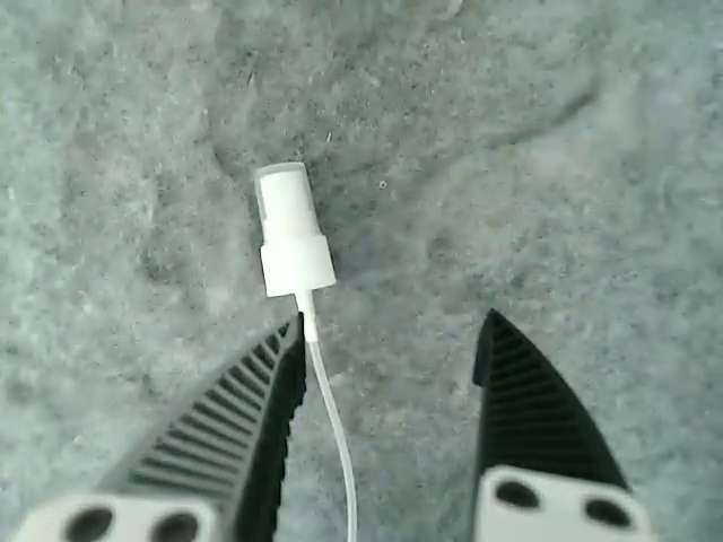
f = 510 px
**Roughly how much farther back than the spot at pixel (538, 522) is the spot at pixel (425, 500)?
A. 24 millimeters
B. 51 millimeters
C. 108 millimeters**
C

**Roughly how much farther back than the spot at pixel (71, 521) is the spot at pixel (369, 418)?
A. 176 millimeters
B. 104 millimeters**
B

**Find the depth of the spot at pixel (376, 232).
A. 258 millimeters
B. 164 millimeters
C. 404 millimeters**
B

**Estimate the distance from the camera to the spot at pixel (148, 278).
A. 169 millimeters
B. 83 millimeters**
A

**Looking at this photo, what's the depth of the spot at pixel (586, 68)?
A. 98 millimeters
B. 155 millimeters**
B

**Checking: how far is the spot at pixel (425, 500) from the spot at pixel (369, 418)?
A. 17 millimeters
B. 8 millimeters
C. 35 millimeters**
C

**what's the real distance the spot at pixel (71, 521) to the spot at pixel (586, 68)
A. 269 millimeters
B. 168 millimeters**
B

